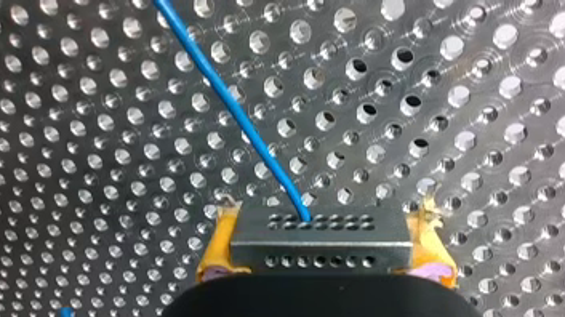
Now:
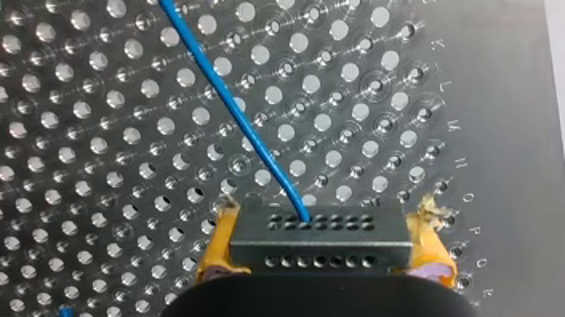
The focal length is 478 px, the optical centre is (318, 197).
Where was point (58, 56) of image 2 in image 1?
out of view
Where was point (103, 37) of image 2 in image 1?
out of view
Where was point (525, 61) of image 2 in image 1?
out of view
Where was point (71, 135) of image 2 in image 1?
out of view
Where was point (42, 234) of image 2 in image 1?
[505, 34]
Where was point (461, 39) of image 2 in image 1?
out of view
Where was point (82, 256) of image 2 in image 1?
[555, 75]
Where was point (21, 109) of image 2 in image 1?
out of view
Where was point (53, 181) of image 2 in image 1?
out of view
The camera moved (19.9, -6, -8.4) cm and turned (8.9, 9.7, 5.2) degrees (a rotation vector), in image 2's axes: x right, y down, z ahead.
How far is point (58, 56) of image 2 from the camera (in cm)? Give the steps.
Match in image 1: out of view, so can't triangulate
Estimated depth ≈ 24.6 cm
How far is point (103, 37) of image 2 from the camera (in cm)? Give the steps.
Match in image 1: out of view, so can't triangulate
Estimated depth ≈ 24.1 cm
